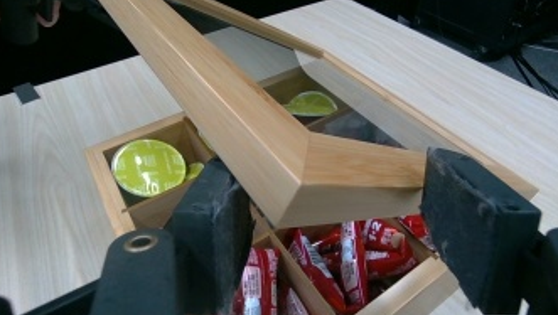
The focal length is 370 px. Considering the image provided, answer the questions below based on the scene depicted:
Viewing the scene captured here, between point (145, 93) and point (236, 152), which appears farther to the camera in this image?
point (145, 93)

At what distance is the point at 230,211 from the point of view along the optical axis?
0.256 ft

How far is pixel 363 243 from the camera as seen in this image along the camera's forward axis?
21.9 cm

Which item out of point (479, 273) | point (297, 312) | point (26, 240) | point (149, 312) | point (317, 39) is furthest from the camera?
point (317, 39)

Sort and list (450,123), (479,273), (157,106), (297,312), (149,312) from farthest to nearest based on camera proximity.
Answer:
1. (157,106)
2. (450,123)
3. (297,312)
4. (479,273)
5. (149,312)

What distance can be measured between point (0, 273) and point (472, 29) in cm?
181.0

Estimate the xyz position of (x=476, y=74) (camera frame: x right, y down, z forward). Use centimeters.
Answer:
(26.6, -11.1, 47.2)

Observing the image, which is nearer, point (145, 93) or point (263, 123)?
point (263, 123)

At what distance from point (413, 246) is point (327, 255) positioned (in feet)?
0.19

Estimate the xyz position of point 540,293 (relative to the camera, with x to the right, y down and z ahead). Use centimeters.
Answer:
(4.7, 2.4, 6.2)

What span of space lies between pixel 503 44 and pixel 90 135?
1.72 metres

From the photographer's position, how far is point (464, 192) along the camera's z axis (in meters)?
0.08

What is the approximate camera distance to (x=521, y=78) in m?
1.53

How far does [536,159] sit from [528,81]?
145.3 centimetres

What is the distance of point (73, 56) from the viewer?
40.05 inches

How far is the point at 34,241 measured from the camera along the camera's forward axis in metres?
0.33

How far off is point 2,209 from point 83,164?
7.6 cm

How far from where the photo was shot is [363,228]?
0.792 ft

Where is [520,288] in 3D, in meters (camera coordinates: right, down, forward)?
(0.047, 0.026, 0.068)

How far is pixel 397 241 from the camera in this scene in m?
0.22

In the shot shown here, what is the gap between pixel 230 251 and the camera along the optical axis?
0.255ft

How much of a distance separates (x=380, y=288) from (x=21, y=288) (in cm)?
26.9

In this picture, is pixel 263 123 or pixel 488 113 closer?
pixel 263 123
